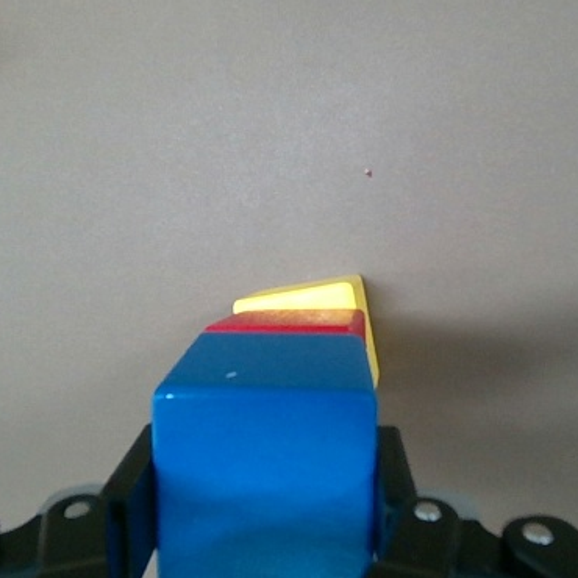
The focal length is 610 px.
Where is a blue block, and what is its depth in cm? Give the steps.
Location: (264, 417)
Endpoints: (155, 466), (374, 466)
Apparent span = 374 − 155 = 219 px
Real span ≈ 4.8 cm
Distance = focal length × real span / apparent span = 610 × 4.8 / 219 = 13.4 cm
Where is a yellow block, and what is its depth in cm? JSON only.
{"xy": [336, 292], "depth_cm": 26.7}
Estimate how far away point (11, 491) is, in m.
0.317
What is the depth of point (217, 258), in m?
0.297
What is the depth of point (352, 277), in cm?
28.4
